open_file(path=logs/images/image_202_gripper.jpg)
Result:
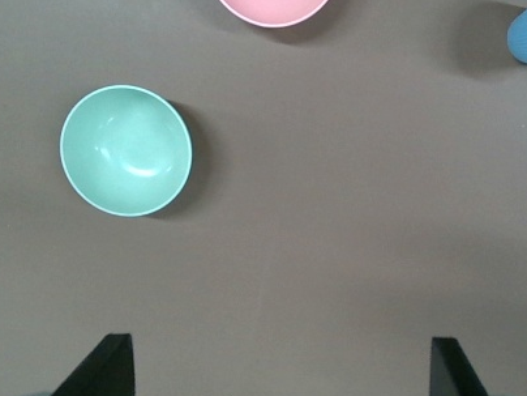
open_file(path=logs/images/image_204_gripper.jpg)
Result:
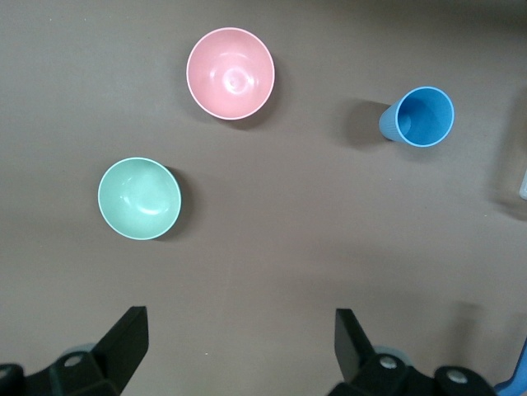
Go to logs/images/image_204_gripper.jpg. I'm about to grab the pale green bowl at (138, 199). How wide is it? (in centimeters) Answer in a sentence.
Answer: My estimate is 13.2 cm.
